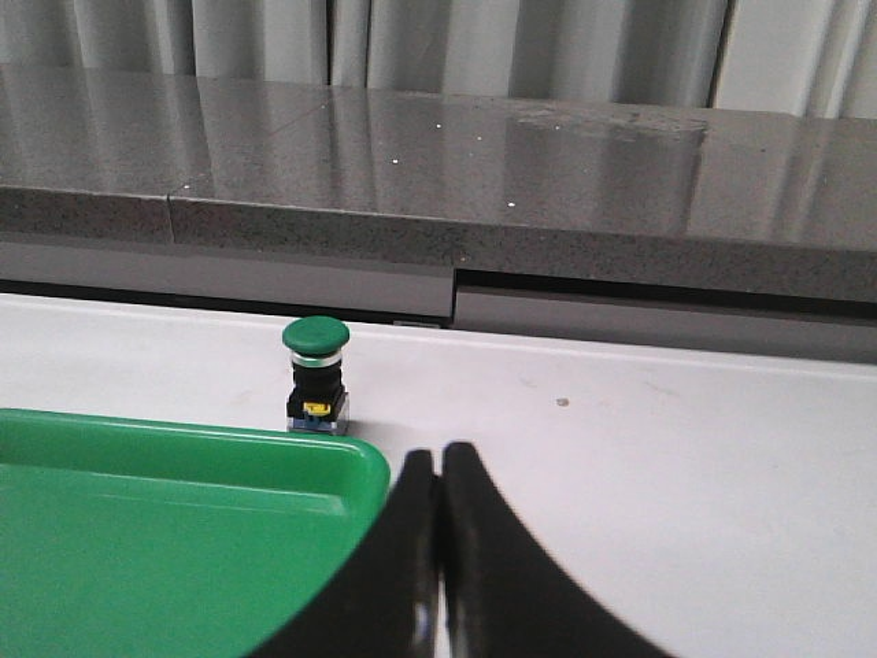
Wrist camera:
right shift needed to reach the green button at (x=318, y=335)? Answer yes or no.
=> No
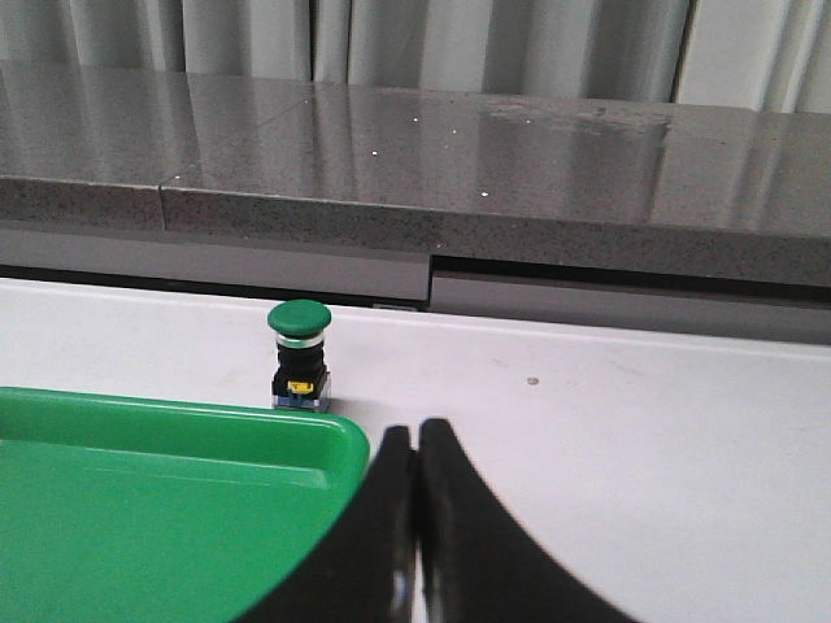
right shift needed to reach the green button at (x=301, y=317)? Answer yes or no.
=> No
